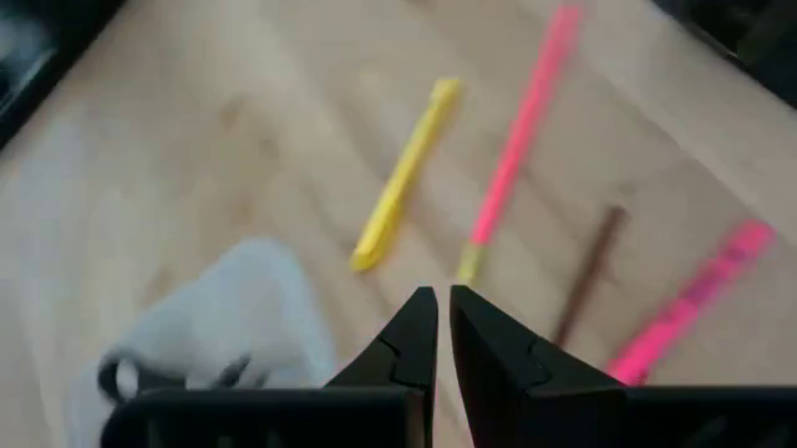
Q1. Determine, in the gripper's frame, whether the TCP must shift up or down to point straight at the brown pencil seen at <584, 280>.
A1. Down.

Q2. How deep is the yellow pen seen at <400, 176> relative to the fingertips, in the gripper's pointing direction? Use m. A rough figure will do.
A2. Around 0.14m.

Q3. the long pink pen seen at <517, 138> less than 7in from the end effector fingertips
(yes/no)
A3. Yes.

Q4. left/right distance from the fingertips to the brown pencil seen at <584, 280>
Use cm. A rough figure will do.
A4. Right 8cm.

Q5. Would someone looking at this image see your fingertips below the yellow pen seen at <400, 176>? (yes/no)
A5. Yes.

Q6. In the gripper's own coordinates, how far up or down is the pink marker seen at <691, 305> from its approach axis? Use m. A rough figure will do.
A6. Down 0.04m.

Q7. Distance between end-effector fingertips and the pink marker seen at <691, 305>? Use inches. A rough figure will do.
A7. Around 6in.

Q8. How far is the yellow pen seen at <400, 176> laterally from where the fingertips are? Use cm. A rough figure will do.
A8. Left 1cm.

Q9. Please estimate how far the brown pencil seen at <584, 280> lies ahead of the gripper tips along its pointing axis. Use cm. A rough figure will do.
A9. Around 8cm.

